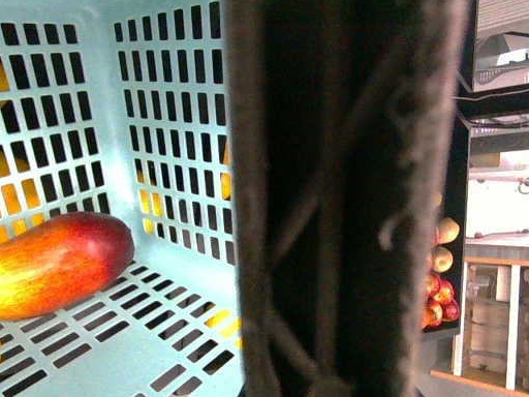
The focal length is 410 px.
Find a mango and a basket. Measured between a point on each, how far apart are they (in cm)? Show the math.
Mango: at (66, 258), depth ~ 27.5 cm
Basket: at (55, 117), depth ~ 28.9 cm
Offset across the image ~ 10.0 cm
Depth offset = 28.9 - 27.5 = 1.4 cm
Straight-line distance = sqrt(offset across the image**2 + depth offset**2) = sqrt(10.0**2 + 1.4**2) = 10.1 cm
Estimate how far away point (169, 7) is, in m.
0.27
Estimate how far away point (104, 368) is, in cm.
26.2
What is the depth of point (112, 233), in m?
0.30
